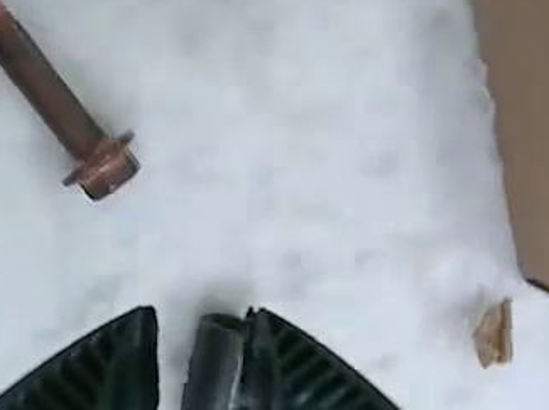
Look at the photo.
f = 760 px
Work out how far the short black sleeve at (215,385) is from the camera's viewpoint. Reply in plain English. The estimated depth of the short black sleeve at (215,385) from the camera is 19.5 centimetres.
Give the depth of the small cardboard scrap at (492,329) relative to the camera. Reply in plain English. The small cardboard scrap at (492,329) has a depth from the camera of 23.8 centimetres.
34 centimetres: is point (98,117) farther than that from the camera? Reply YES or NO. NO.
Measure the straight-line distance from the loose copper bolt at (19,56) to the small cardboard scrap at (492,329). Reply in plain English. Measured point to point, the loose copper bolt at (19,56) and the small cardboard scrap at (492,329) are 15.9 centimetres apart.
Range to the loose copper bolt at (19,56)? Reply in plain English. Relative to the camera, the loose copper bolt at (19,56) sits at a depth of 17.0 centimetres.
In the actual world, point (156,78) is how far from the short black sleeve at (215,385)? Reply in plain English. The actual distance between point (156,78) and the short black sleeve at (215,385) is close to 8.1 centimetres.
Say the depth of point (266,144). Reply in plain English. From where the picture was taken, point (266,144) is about 20.6 centimetres away.
